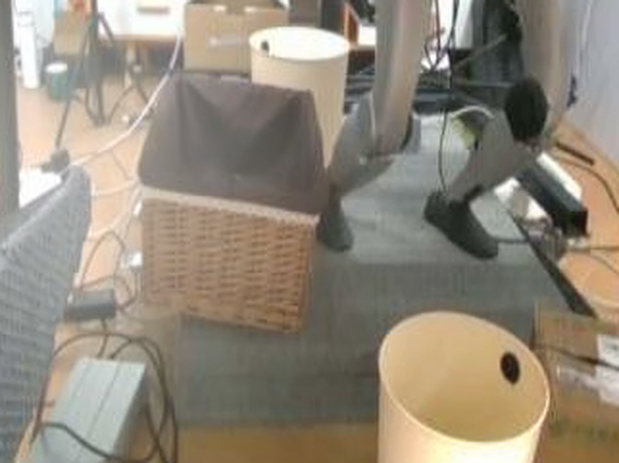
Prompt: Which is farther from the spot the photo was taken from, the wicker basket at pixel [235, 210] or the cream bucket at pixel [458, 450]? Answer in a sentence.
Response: Out of the wicker basket at pixel [235, 210] and the cream bucket at pixel [458, 450], the one further from the camera is the wicker basket.

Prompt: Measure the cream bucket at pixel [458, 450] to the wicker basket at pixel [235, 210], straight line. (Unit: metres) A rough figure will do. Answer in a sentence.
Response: A straight line from the cream bucket at pixel [458, 450] to the wicker basket at pixel [235, 210] would be 0.48m long.

